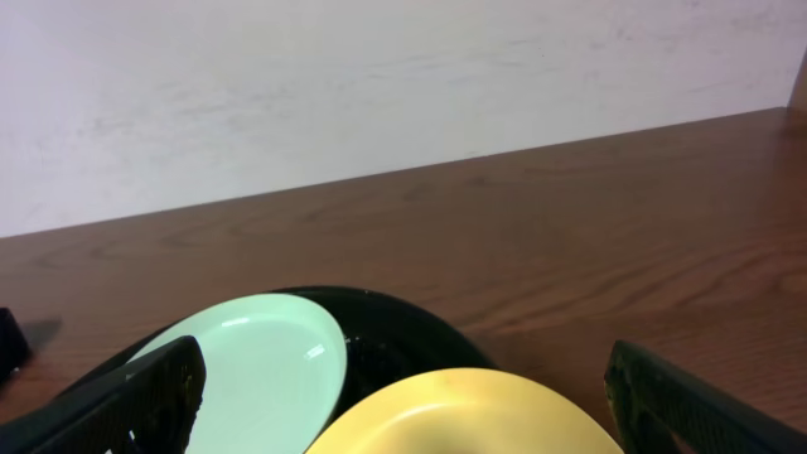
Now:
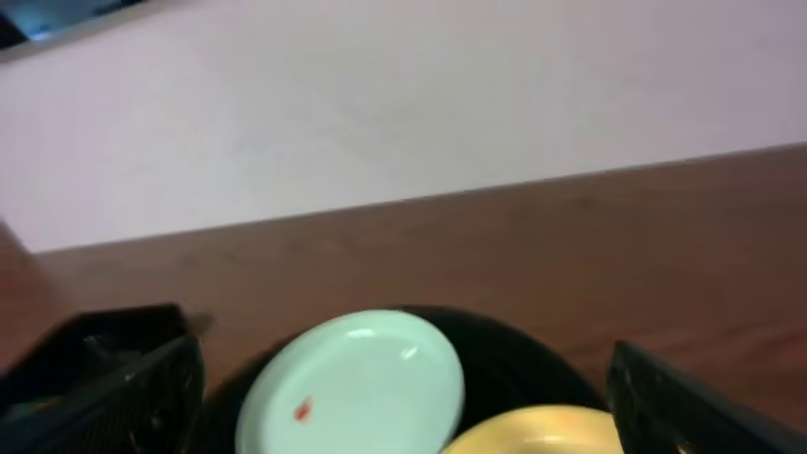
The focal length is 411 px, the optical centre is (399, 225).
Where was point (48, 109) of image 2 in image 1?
out of view
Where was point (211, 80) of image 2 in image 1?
[57, 45]
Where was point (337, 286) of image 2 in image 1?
[217, 278]
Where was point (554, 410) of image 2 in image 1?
[441, 376]
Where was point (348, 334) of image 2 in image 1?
[225, 324]
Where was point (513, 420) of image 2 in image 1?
[400, 393]
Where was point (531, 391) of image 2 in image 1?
[422, 364]
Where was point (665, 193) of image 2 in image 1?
[549, 172]
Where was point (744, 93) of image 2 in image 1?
[611, 82]
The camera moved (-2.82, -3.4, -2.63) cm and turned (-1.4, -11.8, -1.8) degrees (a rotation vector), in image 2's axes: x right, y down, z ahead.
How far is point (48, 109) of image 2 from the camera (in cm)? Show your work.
In image 1: out of view, so can't triangulate
Depth ≈ 67.3 cm
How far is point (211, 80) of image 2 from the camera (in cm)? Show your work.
In image 1: (57, 45)
Lens distortion: small
Without the rotation = (57, 45) rotated by (1.4, 11.8, 1.8) degrees = (183, 49)
Disparity in y = 49 - 80 = -31 px
Pixels from centre = 49 - 225 = -176 px
Depth = (focal length * move down - pixels from centre * move ahead) / disparity = (411 * (-3.4) - (-176) * (-2.63)) / (-31) = (-1397.4 - 462.88) / (-31) = -1860.28 / (-31) = 60.0 cm
